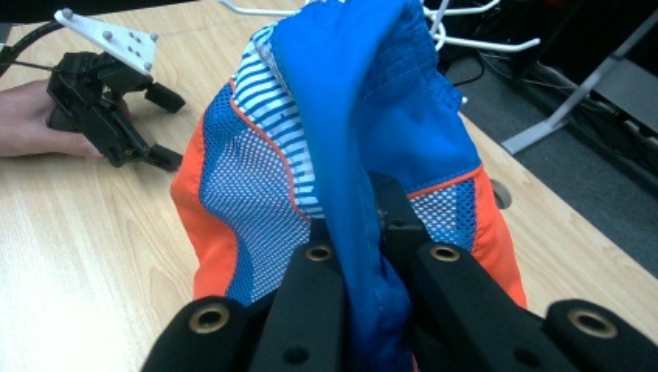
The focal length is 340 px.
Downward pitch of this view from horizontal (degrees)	52
